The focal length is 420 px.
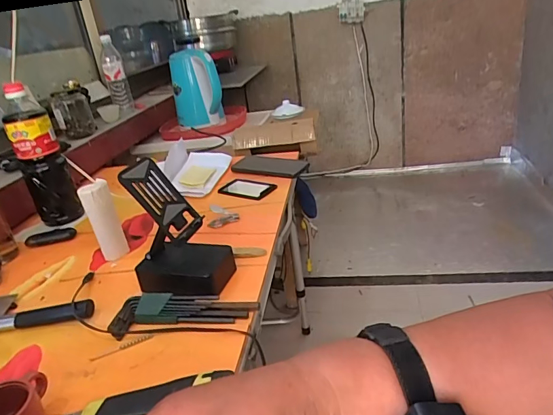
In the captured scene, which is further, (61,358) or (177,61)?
(177,61)

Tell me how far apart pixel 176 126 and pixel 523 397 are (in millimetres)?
1302

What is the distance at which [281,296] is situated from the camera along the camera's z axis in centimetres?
139.4

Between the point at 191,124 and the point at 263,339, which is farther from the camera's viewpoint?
the point at 191,124

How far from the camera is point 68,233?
0.759 meters

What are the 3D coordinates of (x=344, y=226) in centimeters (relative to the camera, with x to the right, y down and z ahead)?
(28.3, 8.0, 175.8)

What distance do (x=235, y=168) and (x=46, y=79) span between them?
722mm

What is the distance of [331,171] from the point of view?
2.245 meters

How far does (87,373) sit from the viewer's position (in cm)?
46.2

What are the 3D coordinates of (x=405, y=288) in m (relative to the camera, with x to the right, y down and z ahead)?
(0.411, 0.259, 1.355)

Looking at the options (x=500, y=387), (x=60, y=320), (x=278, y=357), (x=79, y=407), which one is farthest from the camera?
(x=278, y=357)

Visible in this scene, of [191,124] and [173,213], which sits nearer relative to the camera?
[173,213]

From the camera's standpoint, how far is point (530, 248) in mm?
1417

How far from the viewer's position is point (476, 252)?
1449 mm

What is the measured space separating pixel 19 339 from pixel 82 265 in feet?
0.548

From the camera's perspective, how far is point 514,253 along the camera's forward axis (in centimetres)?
141.0

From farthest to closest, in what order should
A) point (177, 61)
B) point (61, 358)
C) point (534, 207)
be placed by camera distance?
point (534, 207) → point (177, 61) → point (61, 358)

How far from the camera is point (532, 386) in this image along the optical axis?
265 mm

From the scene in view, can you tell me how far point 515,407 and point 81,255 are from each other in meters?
0.648

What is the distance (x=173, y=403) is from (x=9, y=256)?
650 millimetres

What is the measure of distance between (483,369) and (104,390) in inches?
14.39

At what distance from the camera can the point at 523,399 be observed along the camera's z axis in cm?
26.6

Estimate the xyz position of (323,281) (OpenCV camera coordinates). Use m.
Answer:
(0.159, 0.252, 1.451)
